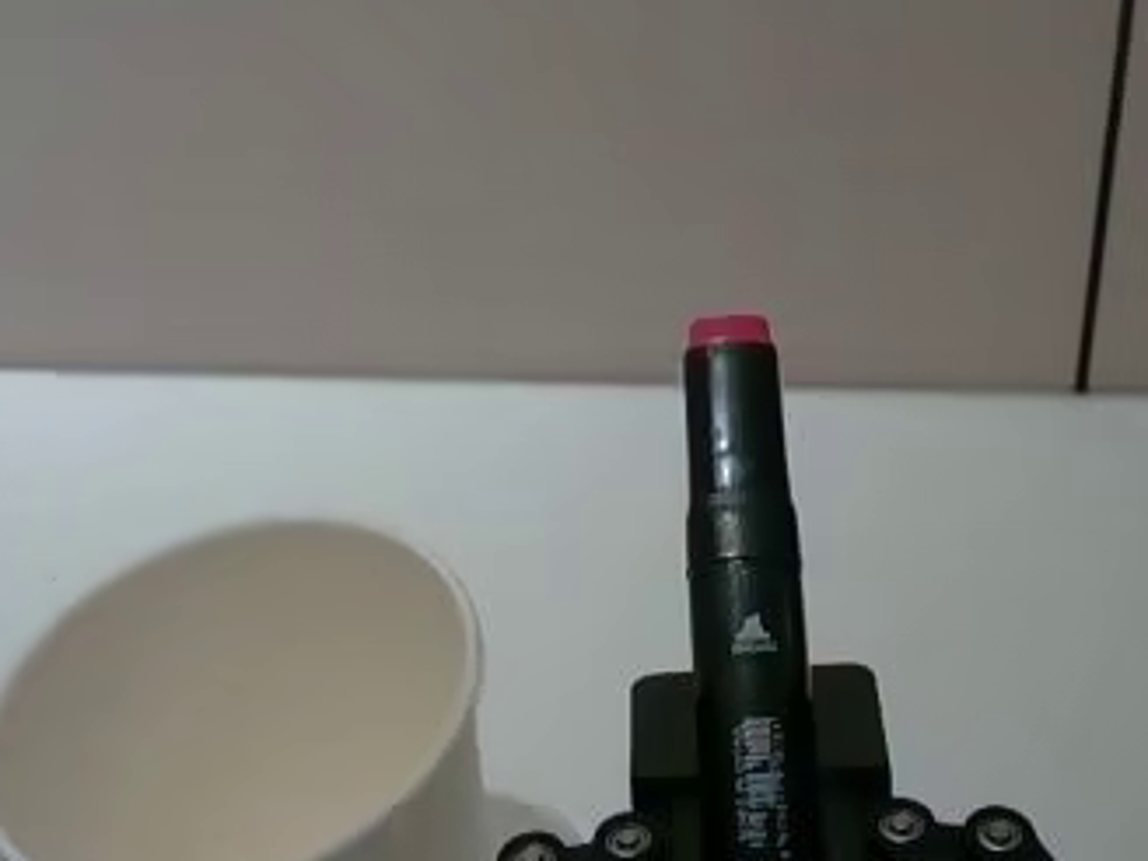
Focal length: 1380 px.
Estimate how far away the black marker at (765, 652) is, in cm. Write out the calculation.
Physical size ≈ 1.3 cm
Edges: (695, 657), (807, 650)
Size in the image = √((807 − 695)² + (657 − 650)²) = 112 px
Distance = focal length × physical size / size in the image = 1380 × 1.3 / 112 = 16.0 cm
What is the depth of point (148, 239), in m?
0.514
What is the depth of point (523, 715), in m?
0.378
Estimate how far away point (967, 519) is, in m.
0.423
